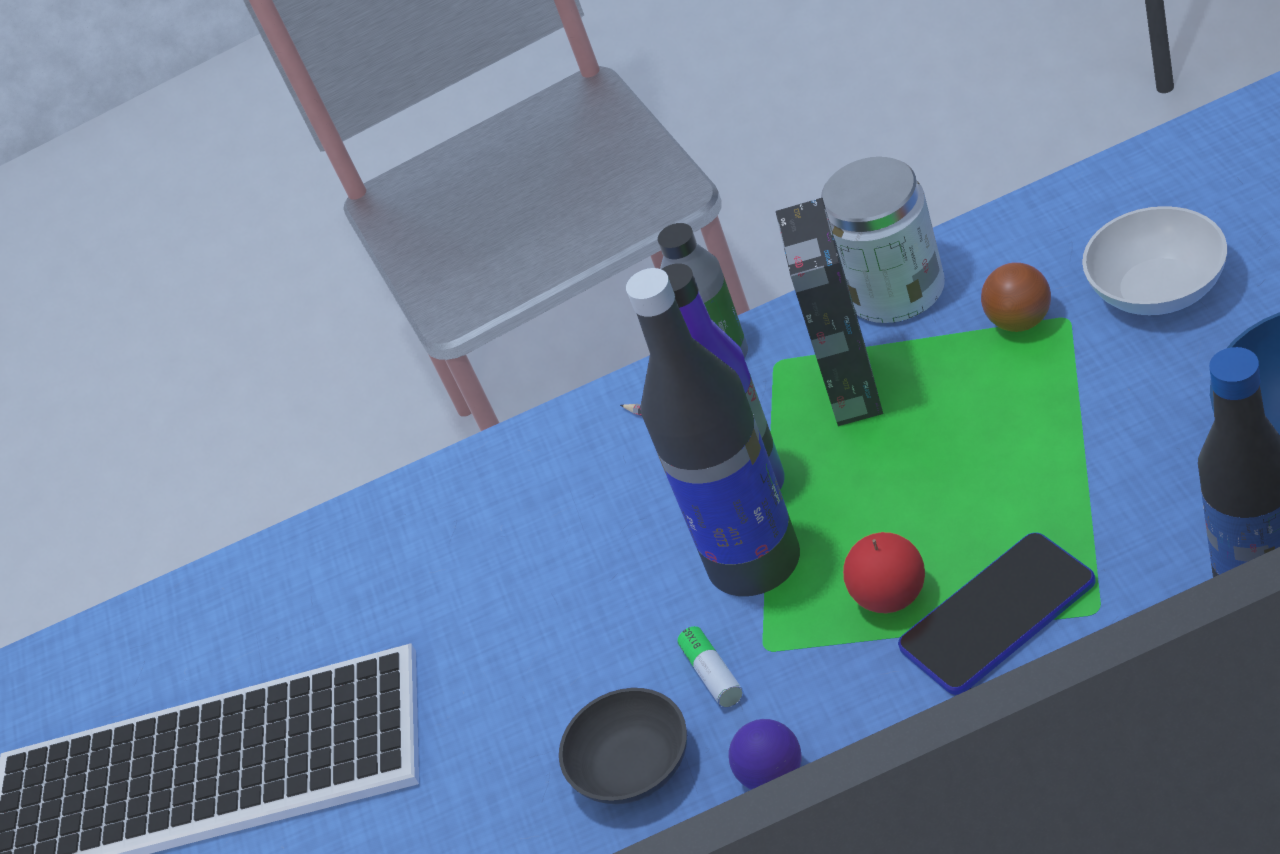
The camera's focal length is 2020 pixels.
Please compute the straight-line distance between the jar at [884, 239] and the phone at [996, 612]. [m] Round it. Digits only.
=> 0.3
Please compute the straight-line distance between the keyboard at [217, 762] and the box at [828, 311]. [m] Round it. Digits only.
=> 0.6
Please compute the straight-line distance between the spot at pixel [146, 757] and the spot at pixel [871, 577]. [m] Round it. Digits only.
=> 0.6
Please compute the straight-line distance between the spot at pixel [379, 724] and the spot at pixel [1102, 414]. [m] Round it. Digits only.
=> 0.6
